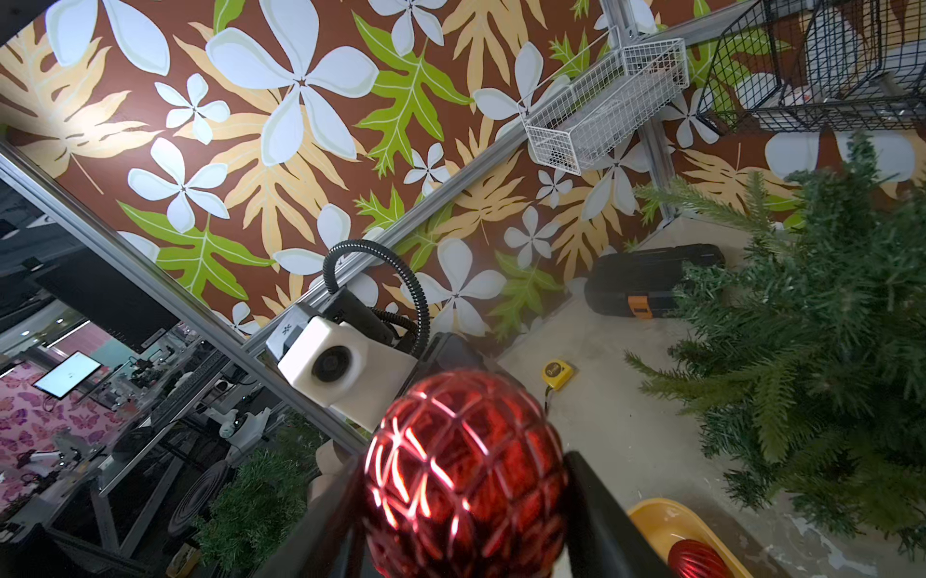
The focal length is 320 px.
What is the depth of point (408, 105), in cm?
62.6
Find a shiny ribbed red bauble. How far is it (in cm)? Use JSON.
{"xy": [464, 470], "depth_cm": 6.8}
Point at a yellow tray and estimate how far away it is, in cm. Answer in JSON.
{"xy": [663, 520], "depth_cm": 41.5}
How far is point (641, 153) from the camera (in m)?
0.817
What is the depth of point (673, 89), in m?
0.599
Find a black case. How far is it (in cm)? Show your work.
Position in the image: (632, 283)
Opposite edges: (651, 249), (659, 316)
Span in the image = sqrt((659 - 651)**2 + (316 - 249)**2) = 67 px
Actual span ~ 14.3 cm
Distance from the camera = focal length * actual span / span in the image = 320 * 14.3 / 67 = 68.3 cm
